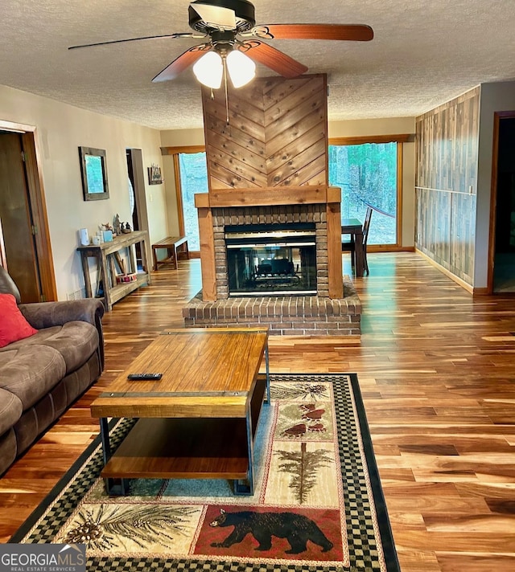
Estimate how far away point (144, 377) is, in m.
2.551
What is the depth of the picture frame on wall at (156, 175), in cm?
893.0
